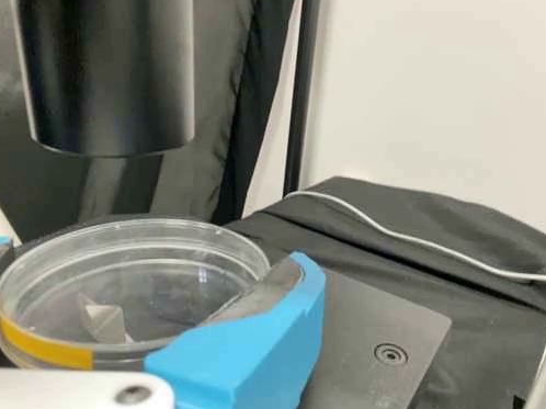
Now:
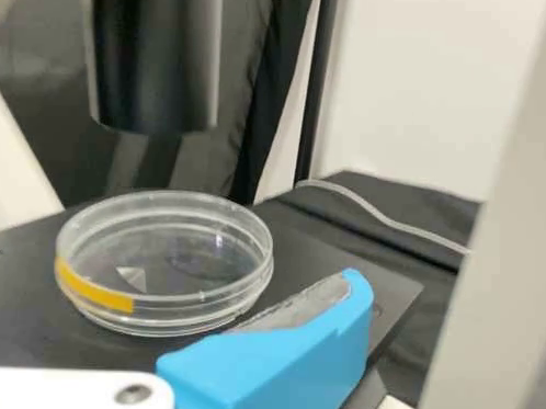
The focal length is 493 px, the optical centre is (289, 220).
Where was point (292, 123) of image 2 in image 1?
[279, 129]
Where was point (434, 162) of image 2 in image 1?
[428, 164]
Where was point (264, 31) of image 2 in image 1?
[245, 35]
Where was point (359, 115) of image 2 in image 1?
[347, 118]
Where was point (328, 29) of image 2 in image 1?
[311, 30]
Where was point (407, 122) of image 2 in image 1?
[398, 123]
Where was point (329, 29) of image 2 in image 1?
[312, 30]
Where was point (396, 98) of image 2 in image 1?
[385, 99]
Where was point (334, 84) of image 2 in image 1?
[321, 88]
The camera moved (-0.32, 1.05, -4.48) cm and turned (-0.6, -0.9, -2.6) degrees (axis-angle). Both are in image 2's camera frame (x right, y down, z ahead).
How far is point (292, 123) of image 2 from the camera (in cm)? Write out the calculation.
Match in image 1: (279, 129)
Lens distortion: small
Corrected for the turn = (279, 129) rotated by (0.6, 0.9, 2.6) degrees = (291, 123)
Parallax in x = 291 - 292 = -1 px, too small to triangulate
Depth: about 117.5 cm
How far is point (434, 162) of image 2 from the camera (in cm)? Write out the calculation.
Match in image 1: (428, 164)
Lens distortion: small
Corrected for the turn = (428, 164) rotated by (0.6, 0.9, 2.6) degrees = (439, 165)
Parallax in x = 439 - 434 = 5 px, too small to triangulate
Depth: about 103.1 cm
